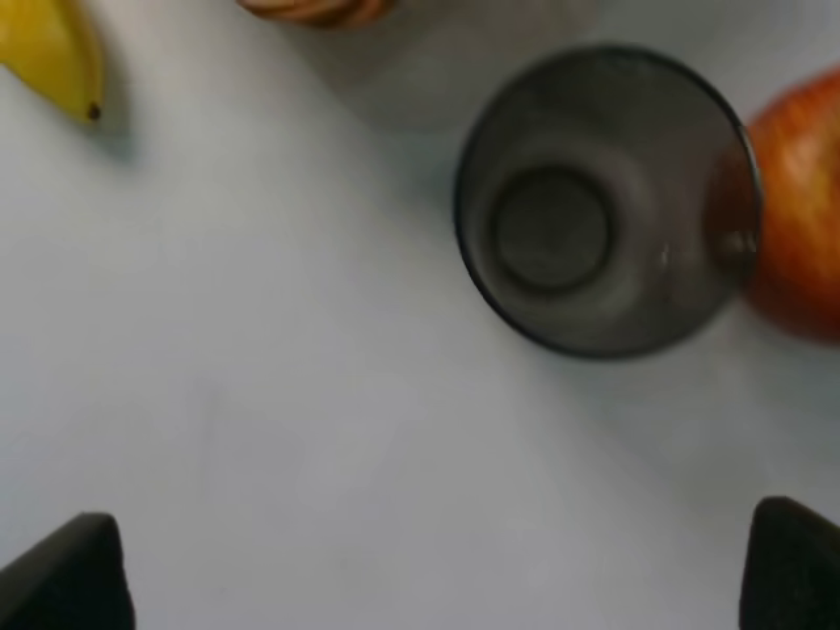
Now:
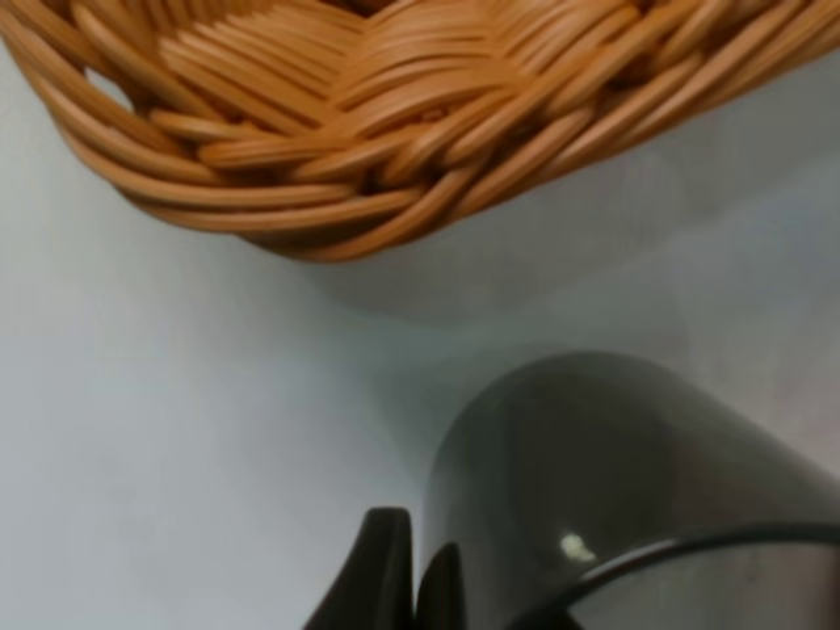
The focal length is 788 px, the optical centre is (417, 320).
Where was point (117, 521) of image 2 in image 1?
[272, 279]
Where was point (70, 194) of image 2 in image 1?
[219, 87]
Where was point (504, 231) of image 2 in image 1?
[470, 62]
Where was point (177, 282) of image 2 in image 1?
[285, 128]
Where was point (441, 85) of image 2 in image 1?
out of view
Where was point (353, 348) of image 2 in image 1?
[393, 150]
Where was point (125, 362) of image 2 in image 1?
[263, 181]
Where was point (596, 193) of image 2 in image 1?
[521, 28]
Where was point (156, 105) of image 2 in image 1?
out of view
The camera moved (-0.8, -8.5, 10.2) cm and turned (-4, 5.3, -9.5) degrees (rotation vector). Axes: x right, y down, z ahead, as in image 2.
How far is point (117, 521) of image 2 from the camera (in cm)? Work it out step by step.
In image 1: (272, 279)
Lens distortion: small
Without the rotation = (272, 279) rotated by (4, -5.3, 9.5) degrees = (208, 192)
Disparity in y = 192 - 521 = -329 px
Pixels from centre = 192 - 320 = -128 px
Depth = (focal length * move down - pixels from centre * move ahead) / disparity = (788 * (-8.5) - (-128) * 10.2) / (-329) = (-6698 - (-1305.6)) / (-329) = -5392.4 / (-329) = 16.4 cm
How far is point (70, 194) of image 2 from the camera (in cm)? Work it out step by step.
In image 1: (219, 87)
Lens distortion: small
Without the rotation = (219, 87) rotated by (4, -5.3, 9.5) degrees = (182, -19)
Disparity in y = -19 - 194 = -213 px
Pixels from centre = -19 - 320 = -339 px
Depth = (focal length * move down - pixels from centre * move ahead) / disparity = (788 * (-8.5) - (-339) * 10.2) / (-213) = (-6698 - (-3457.8)) / (-213) = -3240.2 / (-213) = 15.2 cm
